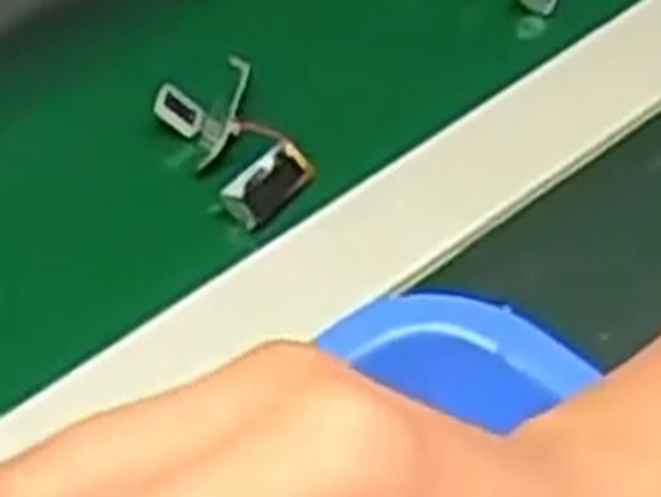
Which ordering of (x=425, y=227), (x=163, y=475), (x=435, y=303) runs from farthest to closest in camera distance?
(x=425, y=227) > (x=435, y=303) > (x=163, y=475)

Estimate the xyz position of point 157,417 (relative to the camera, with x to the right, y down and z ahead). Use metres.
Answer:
(-0.024, 0.024, 0.200)

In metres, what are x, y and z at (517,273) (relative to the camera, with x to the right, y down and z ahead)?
(0.056, 0.008, 0.434)

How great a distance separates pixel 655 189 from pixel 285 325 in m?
0.128

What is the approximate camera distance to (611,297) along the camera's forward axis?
42.6 centimetres

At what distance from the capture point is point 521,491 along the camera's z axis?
21.0 centimetres

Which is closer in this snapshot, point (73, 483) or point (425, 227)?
point (73, 483)

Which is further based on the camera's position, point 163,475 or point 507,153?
point 507,153

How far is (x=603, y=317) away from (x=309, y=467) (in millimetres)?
250

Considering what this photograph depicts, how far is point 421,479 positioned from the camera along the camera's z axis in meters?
0.191

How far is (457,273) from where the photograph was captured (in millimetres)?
431

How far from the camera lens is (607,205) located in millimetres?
456

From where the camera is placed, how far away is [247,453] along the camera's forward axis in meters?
0.191

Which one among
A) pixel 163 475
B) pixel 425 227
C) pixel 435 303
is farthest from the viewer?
pixel 425 227

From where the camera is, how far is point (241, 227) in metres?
0.460

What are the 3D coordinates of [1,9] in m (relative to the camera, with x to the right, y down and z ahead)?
(-0.384, -0.277, 1.691)

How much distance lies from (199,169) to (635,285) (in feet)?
0.469

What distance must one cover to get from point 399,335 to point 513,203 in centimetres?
9.5

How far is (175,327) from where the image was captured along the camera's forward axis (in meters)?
0.415

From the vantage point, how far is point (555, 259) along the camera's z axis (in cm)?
44.1

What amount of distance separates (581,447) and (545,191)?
21.3cm

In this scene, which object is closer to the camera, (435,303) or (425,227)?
(435,303)

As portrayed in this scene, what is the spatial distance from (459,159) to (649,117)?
6.6 cm
